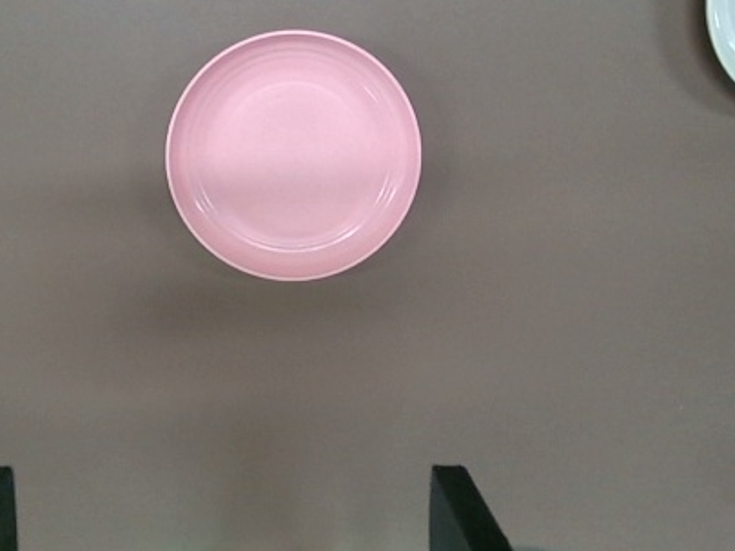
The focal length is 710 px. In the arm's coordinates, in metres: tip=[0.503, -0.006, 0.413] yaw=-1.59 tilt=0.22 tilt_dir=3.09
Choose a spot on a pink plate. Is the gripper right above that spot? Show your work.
Pink plate: at (293, 140)
Where the gripper would land: (258, 135)
Offset right in the picture ~ 0.028 m
Offset up in the picture ~ -0.004 m
Picture right, in the arm's axes = (cos(yaw), sin(yaw)) = (cos(-1.59), sin(-1.59)) = (-0.019, -1.000)
Picture up, in the arm's axes = (-sin(yaw), cos(yaw)) = (1.000, -0.019)
Move = offset right * picture right + offset up * picture up = 0.028 * (-0.019, -1.000) + (-0.004) * (1.000, -0.019) = (-0.005, -0.028) m
New position = tip + move = (0.503, -0.006) + (-0.005, -0.028) = (0.498, -0.034) m
Length of the move = sqrt((-0.005)**2 + (-0.028)**2) = 0.028 m
Lined up (within 0.02 m)? 0.028 >= 0.02, so no
